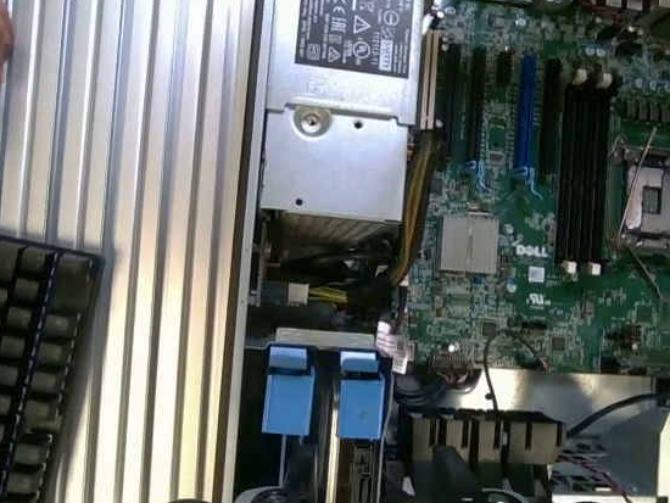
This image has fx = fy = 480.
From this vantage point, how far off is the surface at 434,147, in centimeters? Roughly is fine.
28 centimetres.
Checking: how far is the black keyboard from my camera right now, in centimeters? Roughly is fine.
31 centimetres.
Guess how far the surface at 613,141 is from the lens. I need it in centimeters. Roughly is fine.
38 centimetres.
